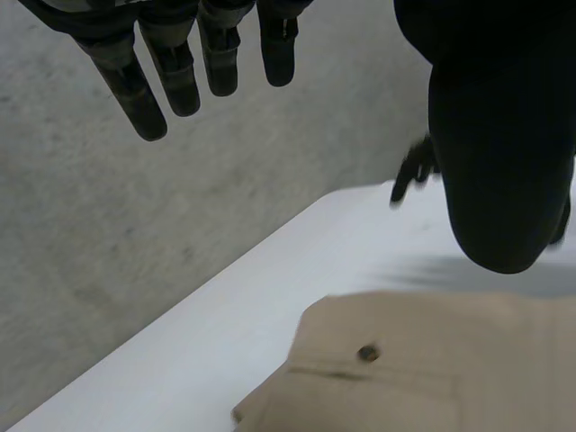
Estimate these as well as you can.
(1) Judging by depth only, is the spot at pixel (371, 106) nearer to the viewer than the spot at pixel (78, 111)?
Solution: No.
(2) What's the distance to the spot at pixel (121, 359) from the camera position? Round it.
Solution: 56 cm.
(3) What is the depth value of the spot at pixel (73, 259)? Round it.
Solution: 57 cm.
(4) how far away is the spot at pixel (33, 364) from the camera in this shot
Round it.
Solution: 53 cm.
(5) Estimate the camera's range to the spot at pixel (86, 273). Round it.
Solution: 58 cm.
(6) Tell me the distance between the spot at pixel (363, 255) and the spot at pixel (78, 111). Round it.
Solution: 52 cm.
